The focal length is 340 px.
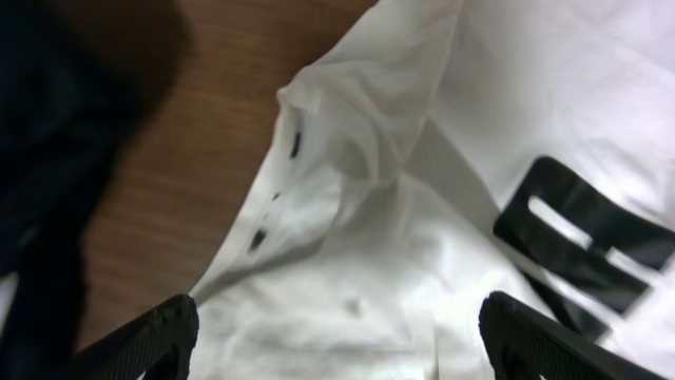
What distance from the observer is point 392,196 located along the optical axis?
0.18 meters

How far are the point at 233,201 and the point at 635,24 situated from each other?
0.23 meters

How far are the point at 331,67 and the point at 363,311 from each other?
13.2 centimetres

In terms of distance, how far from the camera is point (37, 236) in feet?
0.52

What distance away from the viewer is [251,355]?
0.19m

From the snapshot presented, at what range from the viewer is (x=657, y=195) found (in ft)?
0.59

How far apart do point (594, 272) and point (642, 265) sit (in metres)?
0.03

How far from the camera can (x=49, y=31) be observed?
0.12m

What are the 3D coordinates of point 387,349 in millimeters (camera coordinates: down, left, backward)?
(87, -26, -187)

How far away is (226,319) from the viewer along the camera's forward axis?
0.612ft

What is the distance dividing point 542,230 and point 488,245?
0.03m

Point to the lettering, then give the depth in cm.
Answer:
(585, 248), 18.1 cm

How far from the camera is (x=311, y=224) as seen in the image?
18.5cm

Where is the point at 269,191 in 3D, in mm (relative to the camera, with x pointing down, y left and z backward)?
(0, 38, -182)

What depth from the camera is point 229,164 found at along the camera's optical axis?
0.604ft
